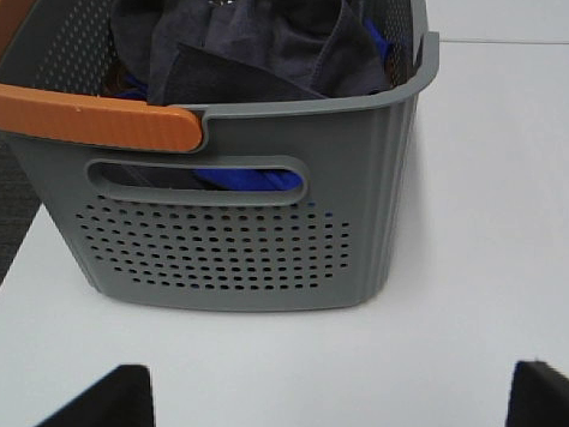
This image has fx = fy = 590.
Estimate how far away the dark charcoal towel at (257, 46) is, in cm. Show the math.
Actual size ≈ 22.3 cm
Edge pixels: (115, 46), (377, 46)
Apparent size = 377 - 115 = 262 px
Distance from the camera = focal length × actual size / apparent size = 590 × 22.3 / 262 = 50.2 cm
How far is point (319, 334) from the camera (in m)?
0.427
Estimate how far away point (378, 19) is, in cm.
57.5
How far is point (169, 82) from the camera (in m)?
0.412
